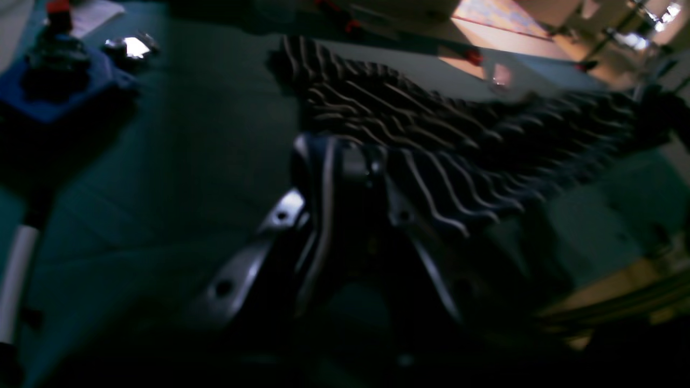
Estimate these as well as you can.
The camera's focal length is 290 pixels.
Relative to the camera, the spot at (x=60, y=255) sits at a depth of 244 millimeters.
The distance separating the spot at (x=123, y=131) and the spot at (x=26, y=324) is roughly 204 millimeters.
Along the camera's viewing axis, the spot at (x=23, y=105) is 261 millimeters out.
